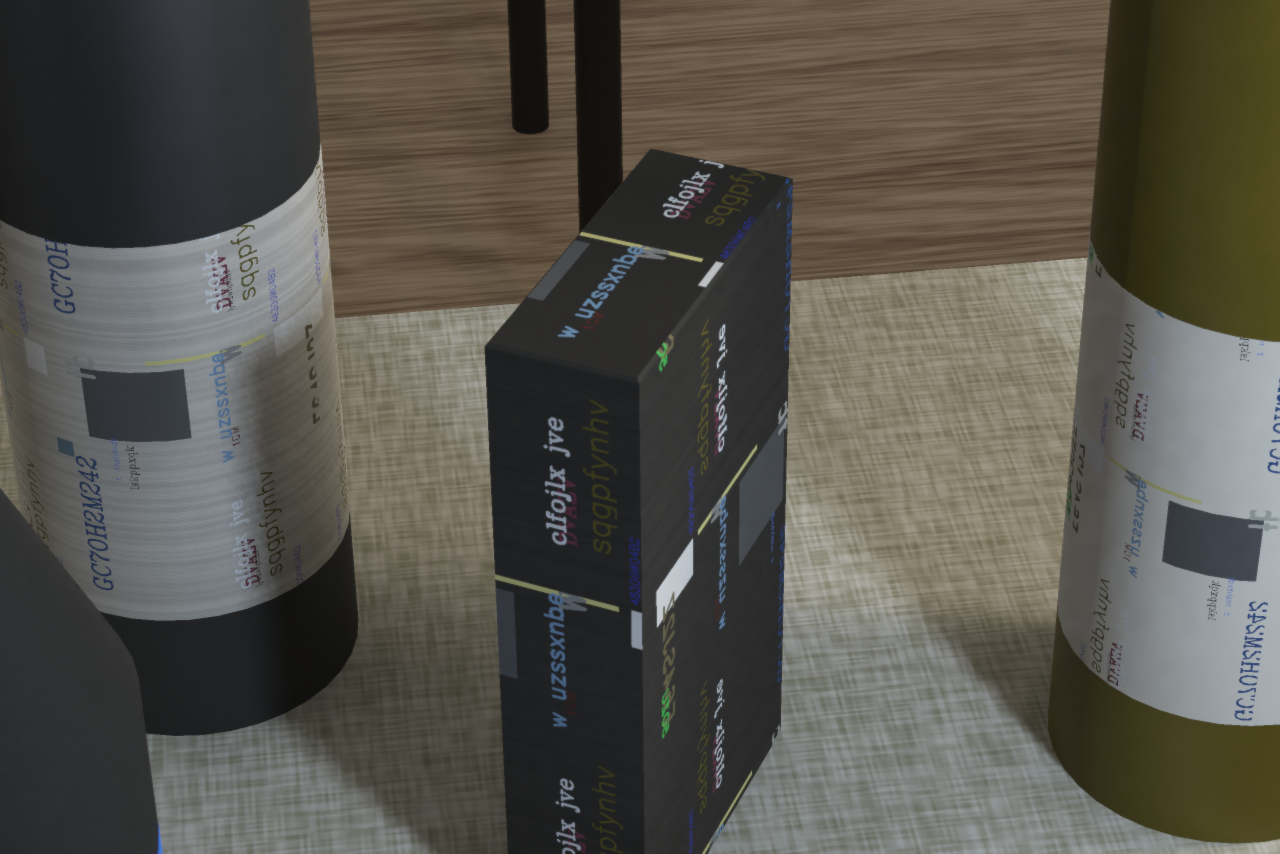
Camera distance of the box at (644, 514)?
68.8 cm
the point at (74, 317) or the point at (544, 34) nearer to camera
the point at (74, 317)
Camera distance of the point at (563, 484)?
69.0 cm
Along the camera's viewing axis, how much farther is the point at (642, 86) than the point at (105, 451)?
159.5 cm
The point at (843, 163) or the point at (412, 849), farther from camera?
the point at (843, 163)
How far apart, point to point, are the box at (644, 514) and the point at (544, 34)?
162.3 cm
